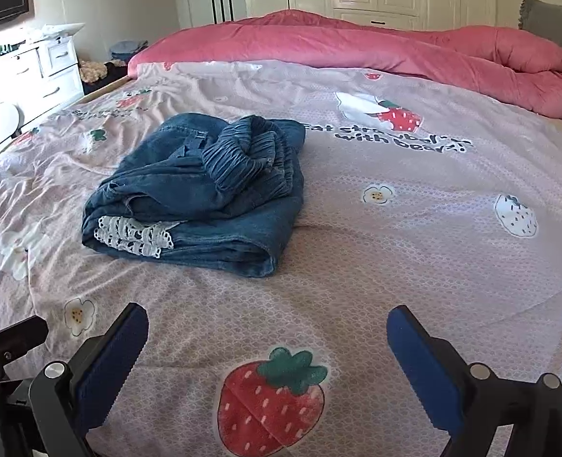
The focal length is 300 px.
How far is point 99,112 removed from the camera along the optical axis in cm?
56.6

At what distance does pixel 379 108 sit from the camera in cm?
44.3

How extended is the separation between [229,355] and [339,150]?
0.273 m

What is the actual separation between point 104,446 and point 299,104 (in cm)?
52.4

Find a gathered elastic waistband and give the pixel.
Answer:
[251, 154]

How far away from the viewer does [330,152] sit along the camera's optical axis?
347mm

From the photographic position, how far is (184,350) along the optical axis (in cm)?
16.5

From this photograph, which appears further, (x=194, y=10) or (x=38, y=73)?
(x=194, y=10)

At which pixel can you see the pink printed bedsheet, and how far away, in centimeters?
[416,246], 21.5 centimeters

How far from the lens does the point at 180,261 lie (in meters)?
0.212

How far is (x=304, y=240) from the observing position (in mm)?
228

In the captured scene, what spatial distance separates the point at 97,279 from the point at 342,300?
0.613 ft

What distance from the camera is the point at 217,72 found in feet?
2.270

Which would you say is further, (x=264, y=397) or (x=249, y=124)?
(x=249, y=124)

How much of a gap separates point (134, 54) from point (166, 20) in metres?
1.156

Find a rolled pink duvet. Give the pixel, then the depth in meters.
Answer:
[367,47], 0.638 meters

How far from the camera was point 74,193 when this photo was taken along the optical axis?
1.020ft

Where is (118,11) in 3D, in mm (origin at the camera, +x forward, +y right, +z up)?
(1815, -1414, 1927)

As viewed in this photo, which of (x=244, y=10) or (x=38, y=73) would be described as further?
(x=244, y=10)

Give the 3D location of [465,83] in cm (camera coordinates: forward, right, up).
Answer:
(59.7, 48.5, 37.2)
